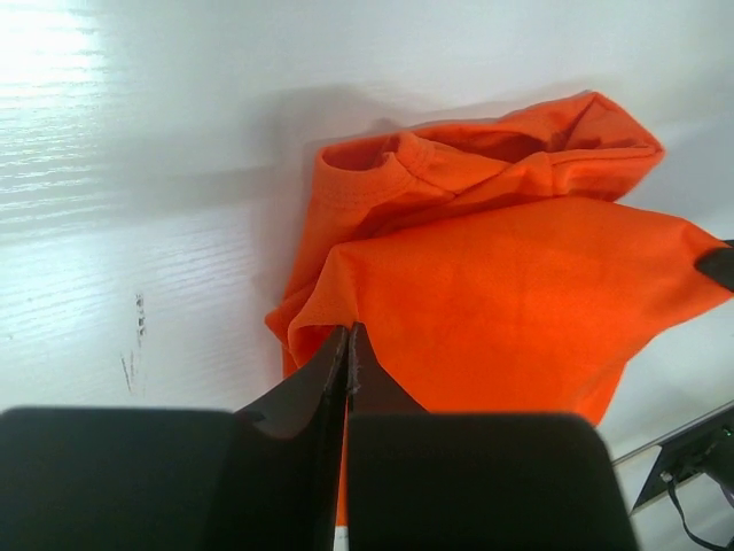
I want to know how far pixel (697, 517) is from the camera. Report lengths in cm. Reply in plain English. It's roughly 66.5 cm from the lens.
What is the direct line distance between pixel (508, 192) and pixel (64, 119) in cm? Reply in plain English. 16.2 cm or so.
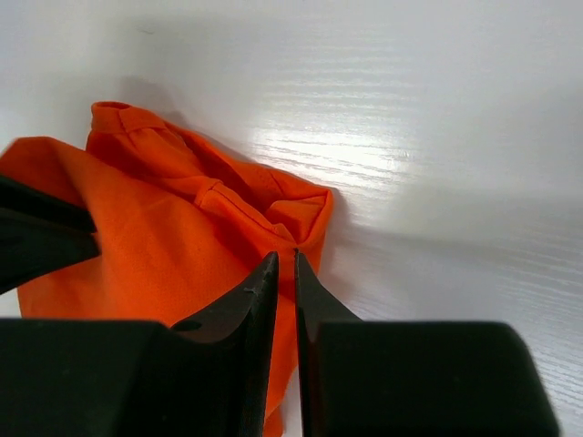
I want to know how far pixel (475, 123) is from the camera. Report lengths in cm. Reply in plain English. It's roughly 16.2 cm from the lens.
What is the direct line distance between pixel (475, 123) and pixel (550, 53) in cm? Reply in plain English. 3.9 cm or so.
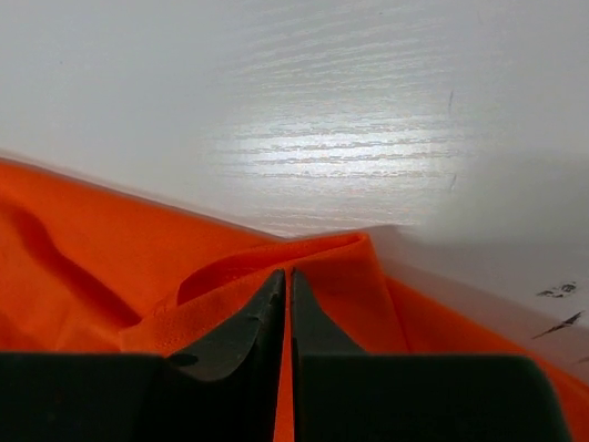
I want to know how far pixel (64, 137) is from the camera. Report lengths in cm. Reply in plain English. It's roughly 22.9 cm from the lens.
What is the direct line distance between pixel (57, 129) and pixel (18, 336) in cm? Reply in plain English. 13.9 cm or so.
